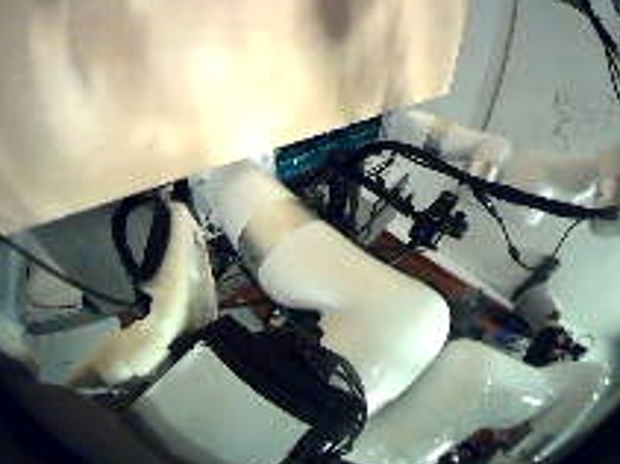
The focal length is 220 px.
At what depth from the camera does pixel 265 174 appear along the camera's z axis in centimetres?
27.9

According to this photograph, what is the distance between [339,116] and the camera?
32.5 centimetres

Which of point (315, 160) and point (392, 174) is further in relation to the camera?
point (392, 174)

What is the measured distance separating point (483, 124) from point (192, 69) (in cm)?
136.9

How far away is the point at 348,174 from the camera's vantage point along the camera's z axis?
0.451 meters

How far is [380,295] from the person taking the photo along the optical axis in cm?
18.1

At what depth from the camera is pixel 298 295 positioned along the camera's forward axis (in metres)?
0.203

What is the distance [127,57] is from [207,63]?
0.248 feet

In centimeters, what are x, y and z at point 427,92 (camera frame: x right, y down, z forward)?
(35.3, -37.6, 50.6)

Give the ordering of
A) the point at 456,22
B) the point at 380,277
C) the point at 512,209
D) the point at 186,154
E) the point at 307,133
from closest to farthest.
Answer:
the point at 380,277 < the point at 186,154 < the point at 307,133 < the point at 456,22 < the point at 512,209

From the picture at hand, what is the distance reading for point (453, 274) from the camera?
149.2 centimetres

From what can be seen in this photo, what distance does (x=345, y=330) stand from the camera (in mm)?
177

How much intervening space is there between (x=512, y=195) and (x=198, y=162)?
401 millimetres

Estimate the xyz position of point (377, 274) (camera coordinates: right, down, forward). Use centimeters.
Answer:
(5.5, 3.8, 19.3)

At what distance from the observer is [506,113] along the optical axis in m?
0.778

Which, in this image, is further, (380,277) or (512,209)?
(512,209)

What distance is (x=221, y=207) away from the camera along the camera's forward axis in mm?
259

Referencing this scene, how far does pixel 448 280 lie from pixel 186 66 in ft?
5.909

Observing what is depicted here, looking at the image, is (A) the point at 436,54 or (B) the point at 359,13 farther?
(A) the point at 436,54

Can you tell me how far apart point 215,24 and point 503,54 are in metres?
1.313

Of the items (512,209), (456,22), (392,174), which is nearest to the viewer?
(456,22)

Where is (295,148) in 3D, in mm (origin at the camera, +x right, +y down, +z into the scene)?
(-27, -143, 373)

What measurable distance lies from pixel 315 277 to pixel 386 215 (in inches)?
55.45
